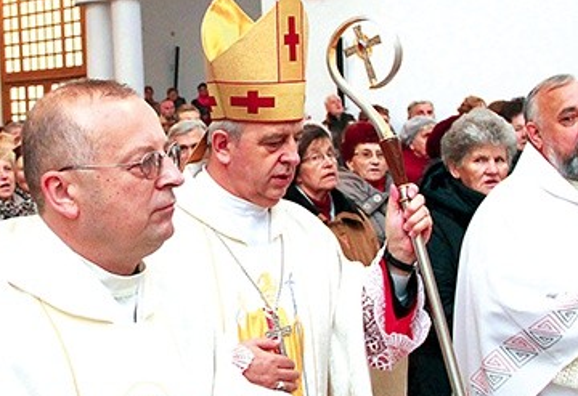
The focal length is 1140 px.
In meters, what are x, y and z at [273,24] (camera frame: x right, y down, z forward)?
(-0.04, -0.49, 3.23)

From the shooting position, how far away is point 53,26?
748 inches

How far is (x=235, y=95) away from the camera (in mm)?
3212

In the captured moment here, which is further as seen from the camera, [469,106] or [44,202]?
[469,106]

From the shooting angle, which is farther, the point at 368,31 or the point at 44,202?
the point at 368,31

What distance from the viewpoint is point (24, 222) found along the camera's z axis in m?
2.27

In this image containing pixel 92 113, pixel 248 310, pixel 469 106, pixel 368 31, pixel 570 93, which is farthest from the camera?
pixel 368 31

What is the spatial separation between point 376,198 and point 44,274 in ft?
11.2

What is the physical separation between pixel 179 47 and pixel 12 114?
3.08 m

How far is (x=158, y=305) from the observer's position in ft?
7.71

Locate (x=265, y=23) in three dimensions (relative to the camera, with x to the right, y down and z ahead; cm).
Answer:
(-7, -49, 322)

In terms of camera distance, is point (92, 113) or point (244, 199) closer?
point (92, 113)

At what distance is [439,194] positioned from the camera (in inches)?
176

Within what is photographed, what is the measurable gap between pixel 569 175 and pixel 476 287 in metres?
0.48

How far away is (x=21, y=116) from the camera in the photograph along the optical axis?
63.9 ft

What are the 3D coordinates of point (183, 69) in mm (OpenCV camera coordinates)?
(-1810, -2213, 19746)

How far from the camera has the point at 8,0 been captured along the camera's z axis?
1958 centimetres

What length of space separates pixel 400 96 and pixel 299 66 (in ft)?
27.5

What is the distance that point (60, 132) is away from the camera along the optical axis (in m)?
2.14

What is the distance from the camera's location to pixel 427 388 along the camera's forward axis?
4554 millimetres

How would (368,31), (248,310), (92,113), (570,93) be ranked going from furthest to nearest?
(368,31) > (570,93) > (248,310) > (92,113)

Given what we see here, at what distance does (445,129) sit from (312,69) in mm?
6799

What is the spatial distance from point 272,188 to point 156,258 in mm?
370
